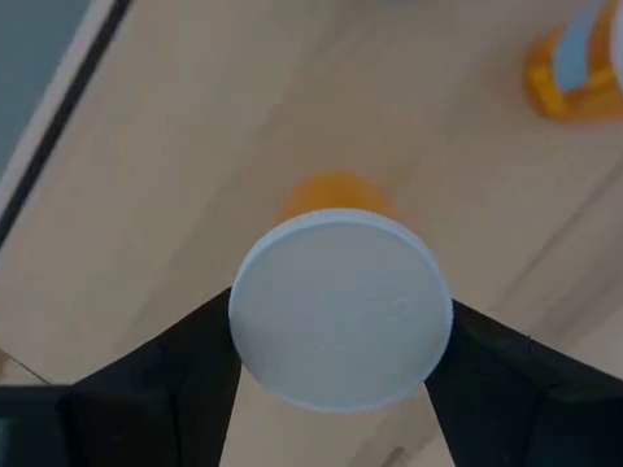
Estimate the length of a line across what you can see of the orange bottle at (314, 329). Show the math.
Actual span ≈ 4.4 cm
Endpoints: (261, 383), (412, 232)
Span in pixels = √((412 − 261)² + (383 − 232)²) = 214 px
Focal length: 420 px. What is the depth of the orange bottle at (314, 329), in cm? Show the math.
Depth = focal length × actual span / span in pixels = 420 × 4.4 / 214 = 8.6 cm
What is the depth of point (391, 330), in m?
0.083
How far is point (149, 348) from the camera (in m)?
0.071
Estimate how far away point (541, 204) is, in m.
0.207
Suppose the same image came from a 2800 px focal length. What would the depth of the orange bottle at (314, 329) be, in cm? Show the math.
Depth = focal length × actual span / span in pixels = 2800 × 4.4 / 214 = 57.6 cm
